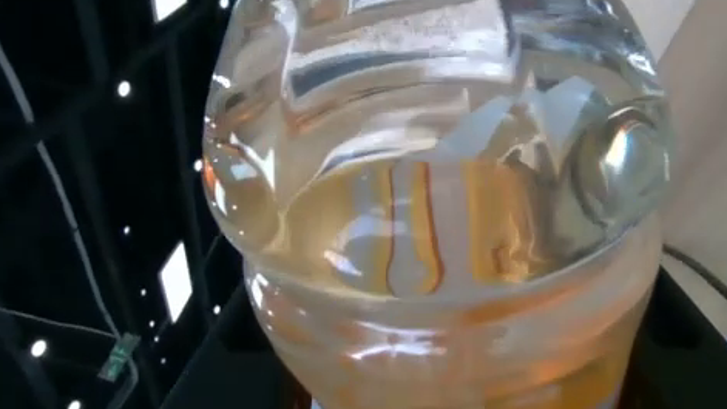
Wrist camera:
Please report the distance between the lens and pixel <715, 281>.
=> ~27.7 cm
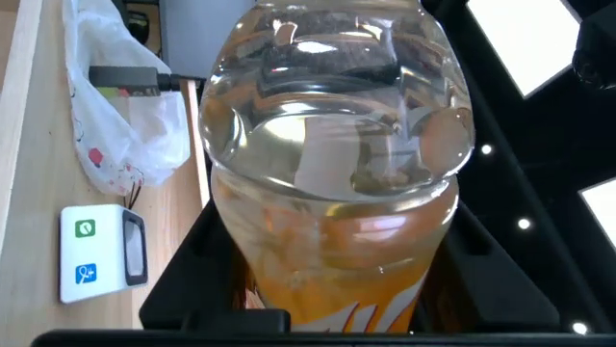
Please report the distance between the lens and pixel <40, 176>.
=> ~32.0 cm
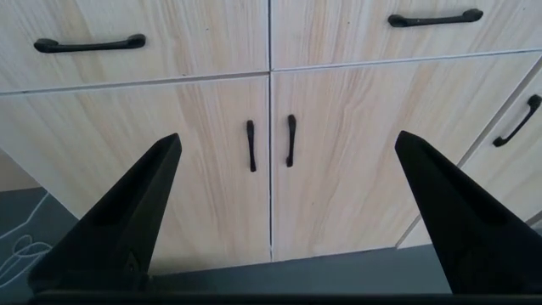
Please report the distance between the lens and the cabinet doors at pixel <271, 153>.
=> ~56.7 cm
